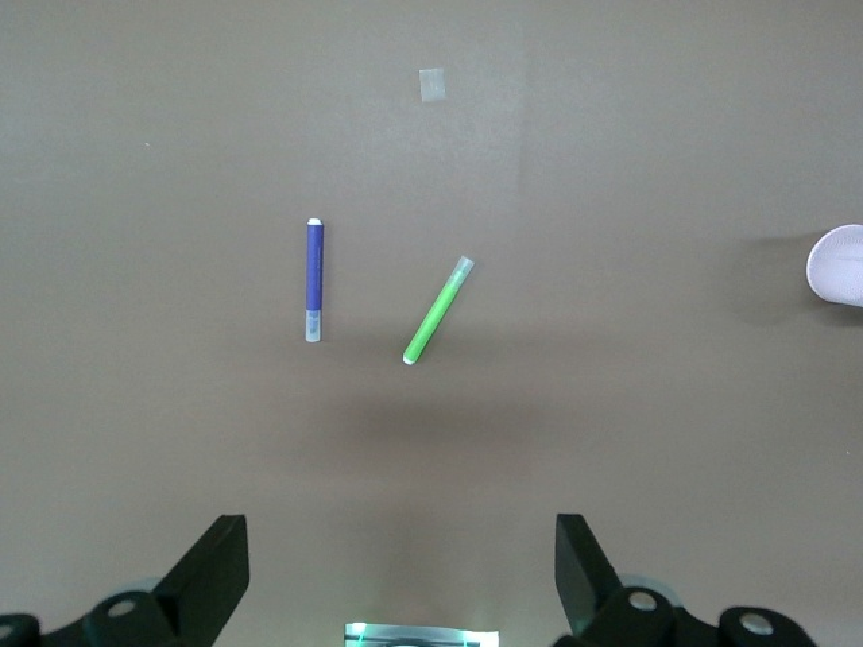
Question: Measured only along the gripper's pointing direction, how far away from the fingertips is the light green pen? Round it.
Answer: 16 inches.

Question: Up or down relative to the camera picture to get the arm pointing at the light green pen?
Answer: Up.

Question: Where does the light green pen sit, left or right, with respect to the gripper?
Answer: Right.

